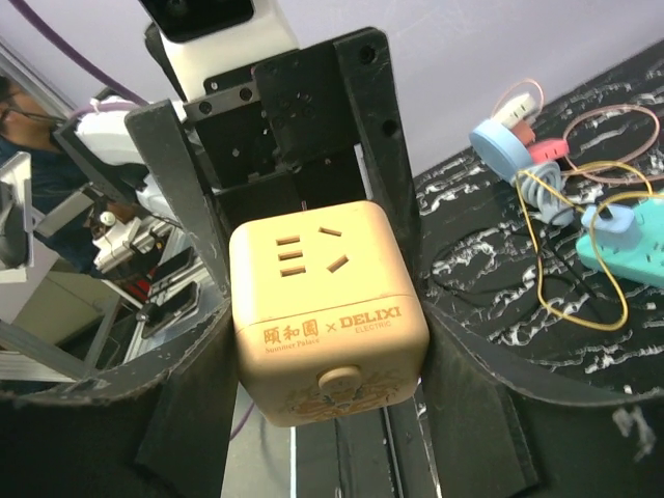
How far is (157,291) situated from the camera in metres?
0.995

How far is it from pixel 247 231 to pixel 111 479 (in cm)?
8.4

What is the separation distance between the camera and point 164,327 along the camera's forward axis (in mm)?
852

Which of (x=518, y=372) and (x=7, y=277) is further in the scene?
(x=7, y=277)

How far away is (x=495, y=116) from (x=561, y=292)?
26.2 cm

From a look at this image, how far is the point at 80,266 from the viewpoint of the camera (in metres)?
1.456

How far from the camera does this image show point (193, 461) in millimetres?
91

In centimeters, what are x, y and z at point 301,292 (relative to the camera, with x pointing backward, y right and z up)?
(-12.0, -1.0, -1.1)

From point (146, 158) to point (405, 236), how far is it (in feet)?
0.375

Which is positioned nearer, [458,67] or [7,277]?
[7,277]

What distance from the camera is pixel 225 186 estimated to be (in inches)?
8.25

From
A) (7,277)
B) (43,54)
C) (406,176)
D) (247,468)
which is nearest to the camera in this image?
(406,176)

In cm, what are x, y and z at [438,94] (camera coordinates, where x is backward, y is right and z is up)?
(-72.3, 18.2, 28.3)

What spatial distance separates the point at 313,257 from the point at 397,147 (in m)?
0.075

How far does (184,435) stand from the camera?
0.085 metres

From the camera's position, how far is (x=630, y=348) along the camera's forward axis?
379mm

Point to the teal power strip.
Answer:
(649, 257)

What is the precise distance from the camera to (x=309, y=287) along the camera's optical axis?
12.0 centimetres
